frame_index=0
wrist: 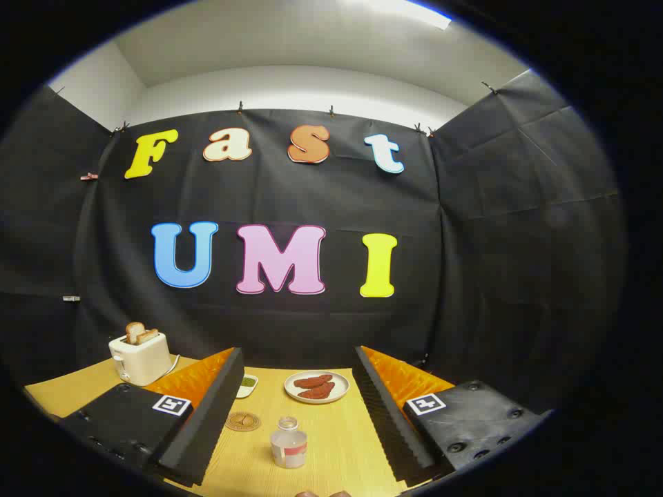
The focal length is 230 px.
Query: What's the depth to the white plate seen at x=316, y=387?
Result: About 52.4 cm from the camera.
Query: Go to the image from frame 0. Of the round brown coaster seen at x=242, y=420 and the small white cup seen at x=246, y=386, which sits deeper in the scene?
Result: Probably the small white cup.
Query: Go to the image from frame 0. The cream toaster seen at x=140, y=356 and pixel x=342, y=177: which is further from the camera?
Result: That's pixel x=342, y=177.
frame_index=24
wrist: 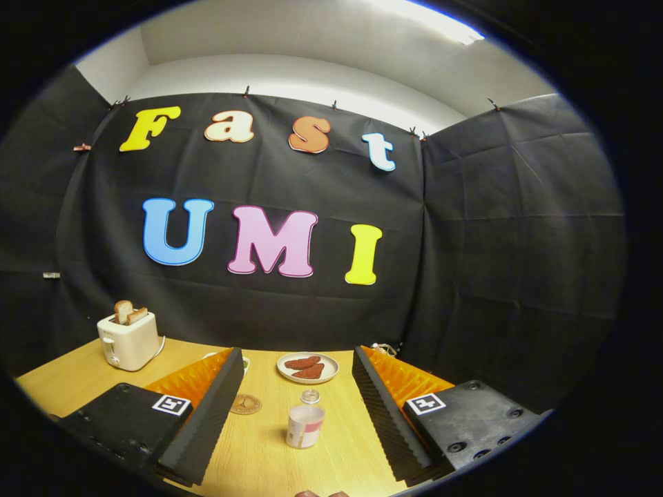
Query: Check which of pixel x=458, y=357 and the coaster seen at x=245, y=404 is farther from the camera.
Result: I'd go with pixel x=458, y=357.
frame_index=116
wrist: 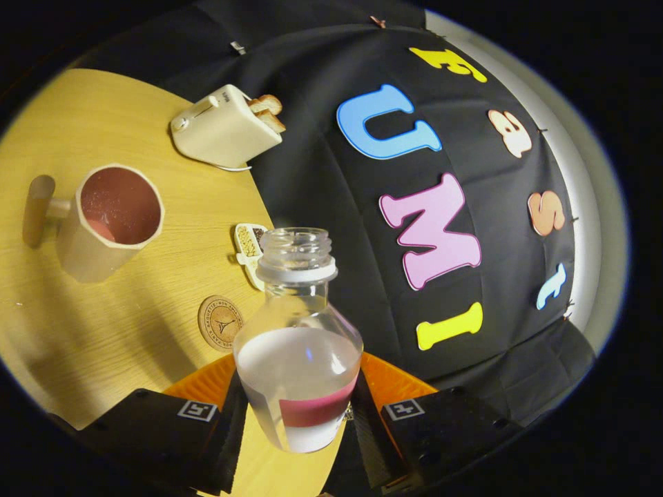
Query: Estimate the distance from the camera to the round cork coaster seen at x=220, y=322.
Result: Maybe 25.2 cm.
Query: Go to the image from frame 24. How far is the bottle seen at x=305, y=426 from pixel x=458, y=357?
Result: 86.5 cm or so.
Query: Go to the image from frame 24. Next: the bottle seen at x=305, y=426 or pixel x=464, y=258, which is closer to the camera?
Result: The bottle seen at x=305, y=426 is the nearer one.
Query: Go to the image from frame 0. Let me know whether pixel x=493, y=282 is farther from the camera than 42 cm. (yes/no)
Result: Yes.
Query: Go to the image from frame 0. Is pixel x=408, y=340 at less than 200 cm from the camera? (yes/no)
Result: Yes.
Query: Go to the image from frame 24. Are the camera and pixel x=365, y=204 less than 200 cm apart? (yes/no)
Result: Yes.
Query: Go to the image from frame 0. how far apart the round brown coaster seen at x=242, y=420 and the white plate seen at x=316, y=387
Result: The distance is about 24.6 cm.
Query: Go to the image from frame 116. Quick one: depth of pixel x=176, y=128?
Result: 27.7 cm or so.
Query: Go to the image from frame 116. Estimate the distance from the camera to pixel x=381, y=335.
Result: I'd estimate 73.7 cm.
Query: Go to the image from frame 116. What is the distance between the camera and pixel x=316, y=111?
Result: Its depth is about 61.3 cm.
